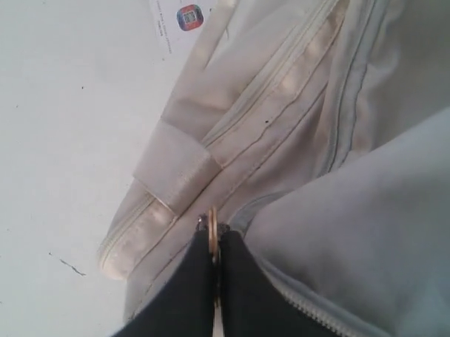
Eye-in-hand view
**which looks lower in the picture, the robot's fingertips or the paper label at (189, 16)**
the robot's fingertips

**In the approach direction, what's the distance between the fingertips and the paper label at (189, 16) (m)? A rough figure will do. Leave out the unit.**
0.28

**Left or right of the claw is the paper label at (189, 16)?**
left

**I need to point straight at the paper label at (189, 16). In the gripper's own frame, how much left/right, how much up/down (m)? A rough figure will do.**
0.02 to the left / 0.08 up

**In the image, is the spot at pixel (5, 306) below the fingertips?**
yes

